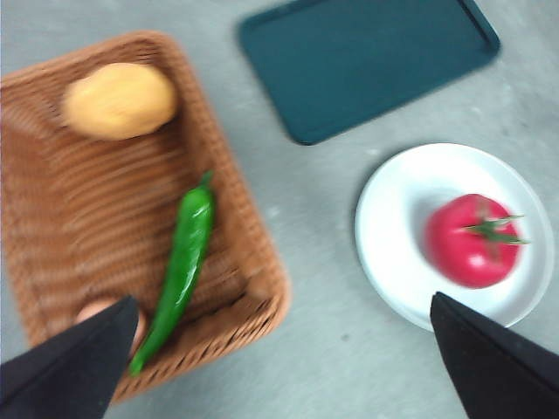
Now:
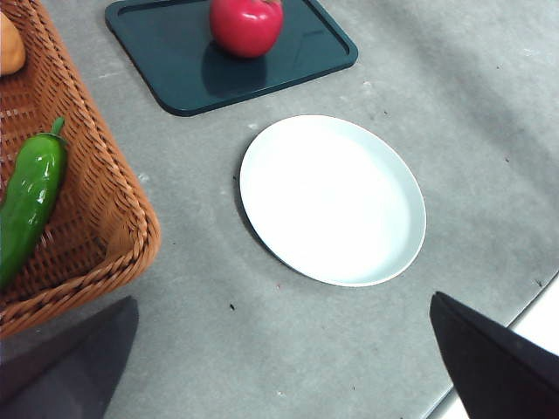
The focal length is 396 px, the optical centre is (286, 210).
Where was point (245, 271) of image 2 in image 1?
[358, 306]
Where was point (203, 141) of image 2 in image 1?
[325, 172]
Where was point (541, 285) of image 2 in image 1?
out of view
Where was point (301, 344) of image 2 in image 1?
[404, 377]
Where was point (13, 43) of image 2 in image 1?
[167, 100]
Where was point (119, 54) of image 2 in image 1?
[251, 80]
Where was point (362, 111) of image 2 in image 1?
[496, 125]
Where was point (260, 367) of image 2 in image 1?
[366, 392]
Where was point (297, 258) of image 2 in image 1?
[407, 298]
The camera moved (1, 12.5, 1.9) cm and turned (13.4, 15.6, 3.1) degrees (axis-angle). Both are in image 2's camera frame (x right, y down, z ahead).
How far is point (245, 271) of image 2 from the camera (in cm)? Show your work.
Match in image 1: (358, 306)
Lens distortion: small
Corrected for the turn = (358, 306) rotated by (-13.4, -15.6, -3.1) degrees = (259, 409)
Disparity in y = 409 - 271 = 138 px
Pixels from centre = 409 - 210 = 199 px
Depth = (focal length × move down - pixels from centre × move ahead) / disparity = (396 × 12.5 - 199 × 1.9) / 138 = (4950 - 378.1) / 138 = 4571.9 / 138 = 33.1 cm
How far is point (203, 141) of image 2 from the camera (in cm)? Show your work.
Match in image 1: (325, 172)
Lens distortion: small
Corrected for the turn = (325, 172) rotated by (-13.4, -15.6, -3.1) degrees = (216, 267)
Disparity in y = 267 - 141 = 126 px
Pixels from centre = 267 - 210 = 57 px
Depth = (focal length × move down - pixels from centre × move ahead) / disparity = (396 × 12.5 - 57 × 1.9) / 126 = (4950 - 108.3) / 126 = 4841.7 / 126 = 38.4 cm
